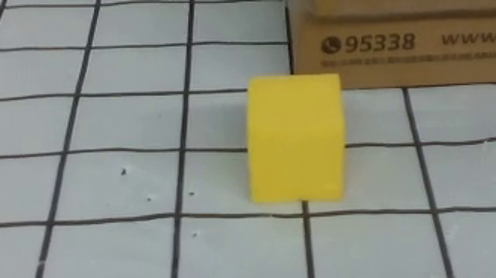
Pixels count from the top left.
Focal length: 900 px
gripper aperture needed for the yellow cube seen at [296, 118]?
(A) 68 millimetres (B) 35 millimetres
Answer:
B
